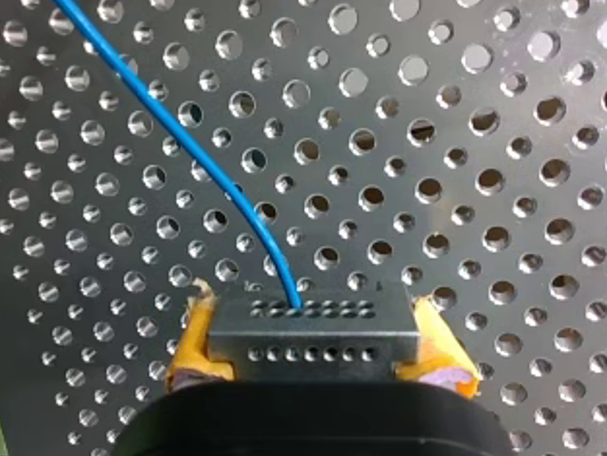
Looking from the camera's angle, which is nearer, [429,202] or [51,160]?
[429,202]

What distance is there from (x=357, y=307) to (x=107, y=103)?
0.145 m

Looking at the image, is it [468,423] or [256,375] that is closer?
[468,423]

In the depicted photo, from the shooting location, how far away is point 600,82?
18.4 cm

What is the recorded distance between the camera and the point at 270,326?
0.114m

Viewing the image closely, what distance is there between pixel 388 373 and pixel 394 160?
109mm

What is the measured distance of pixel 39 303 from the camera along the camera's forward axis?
24.8cm

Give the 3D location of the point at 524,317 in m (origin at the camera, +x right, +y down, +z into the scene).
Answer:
(0.079, 0.032, 0.208)

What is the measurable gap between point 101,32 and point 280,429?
7.04 inches

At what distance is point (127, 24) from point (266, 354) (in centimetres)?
14.6

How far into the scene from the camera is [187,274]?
23.4 cm

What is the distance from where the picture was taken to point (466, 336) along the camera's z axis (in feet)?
0.703

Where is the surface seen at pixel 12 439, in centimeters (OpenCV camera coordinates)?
(-13.6, 9.9, 27.2)

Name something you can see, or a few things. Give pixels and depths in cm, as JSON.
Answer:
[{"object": "grey rectangular metal connector", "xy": [317, 330], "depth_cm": 11.2}]

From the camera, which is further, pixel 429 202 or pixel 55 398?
pixel 55 398

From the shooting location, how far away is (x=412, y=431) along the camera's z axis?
78 mm

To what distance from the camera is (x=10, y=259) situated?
0.245 m

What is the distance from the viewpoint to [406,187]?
0.204 meters
